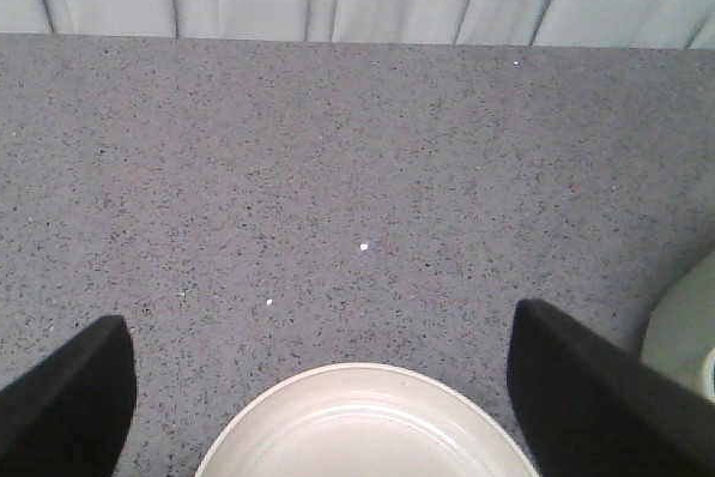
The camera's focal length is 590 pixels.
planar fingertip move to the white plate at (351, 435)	2.2cm to the right / 18.5cm down
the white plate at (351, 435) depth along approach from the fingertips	17.0cm
